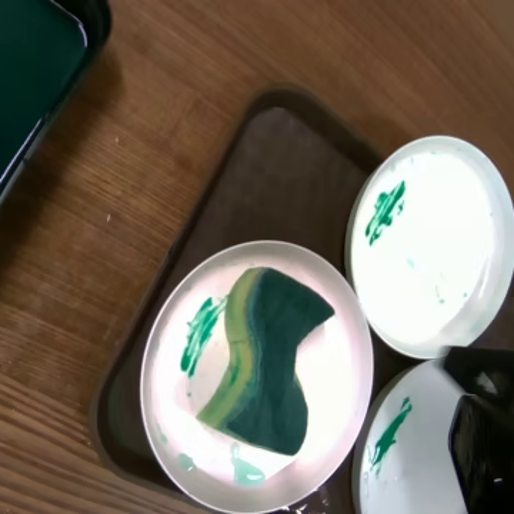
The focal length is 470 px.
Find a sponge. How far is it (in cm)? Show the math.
Position in the image: (256, 409)
Edges: (247, 441), (289, 277)
Size in the image = sqrt((289 - 247)^2 + (441 - 277)^2) = 169 px
True size: about 10.8 cm
Depth = focal length * true size / size in the image = 470 * 10.8 / 169 = 30.0 cm
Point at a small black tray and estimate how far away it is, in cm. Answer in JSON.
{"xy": [297, 164], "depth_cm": 35.9}
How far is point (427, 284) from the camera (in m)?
0.41
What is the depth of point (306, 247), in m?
0.36
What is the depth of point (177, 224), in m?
0.32
